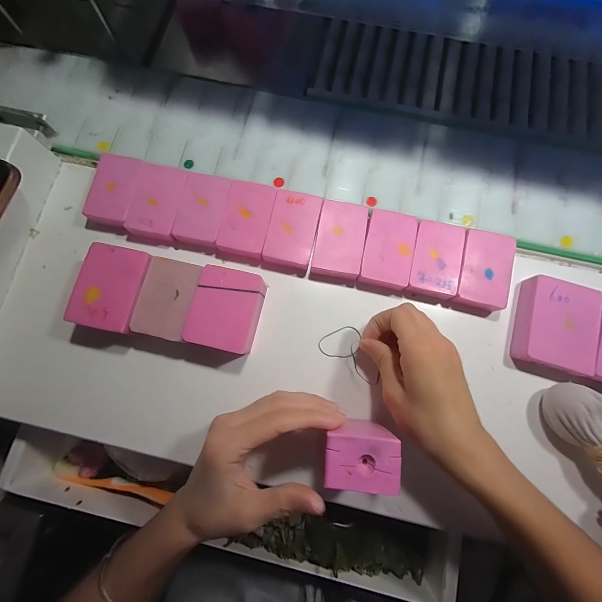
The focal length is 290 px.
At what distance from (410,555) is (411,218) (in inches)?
13.22

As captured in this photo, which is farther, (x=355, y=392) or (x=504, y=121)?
(x=504, y=121)

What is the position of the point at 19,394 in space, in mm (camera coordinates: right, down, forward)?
(-261, 87, 265)

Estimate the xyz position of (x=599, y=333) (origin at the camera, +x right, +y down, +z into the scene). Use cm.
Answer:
(25.6, 2.8, 24.5)

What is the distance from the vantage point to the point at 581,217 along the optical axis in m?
0.28

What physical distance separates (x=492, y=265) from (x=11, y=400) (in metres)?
0.46

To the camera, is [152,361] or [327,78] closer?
[152,361]

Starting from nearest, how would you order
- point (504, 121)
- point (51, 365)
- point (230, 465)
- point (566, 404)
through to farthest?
point (230, 465) → point (566, 404) → point (51, 365) → point (504, 121)

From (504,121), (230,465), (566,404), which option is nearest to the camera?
(230,465)

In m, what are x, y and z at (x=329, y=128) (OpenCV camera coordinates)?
(0.030, -0.181, 0.304)

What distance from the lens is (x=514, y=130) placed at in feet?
1.01

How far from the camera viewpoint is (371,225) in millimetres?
270

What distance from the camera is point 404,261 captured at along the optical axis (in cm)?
26.4

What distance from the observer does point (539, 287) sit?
257 millimetres

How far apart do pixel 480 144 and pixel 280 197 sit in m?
0.22

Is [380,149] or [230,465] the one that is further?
[380,149]

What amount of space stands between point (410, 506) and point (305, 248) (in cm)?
23.8

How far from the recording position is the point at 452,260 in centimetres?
26.4

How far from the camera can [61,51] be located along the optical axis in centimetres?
32.6

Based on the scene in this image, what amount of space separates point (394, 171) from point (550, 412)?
0.26 metres

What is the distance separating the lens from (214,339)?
0.771ft

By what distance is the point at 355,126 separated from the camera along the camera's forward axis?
30.5 cm

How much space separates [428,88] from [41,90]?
420 millimetres
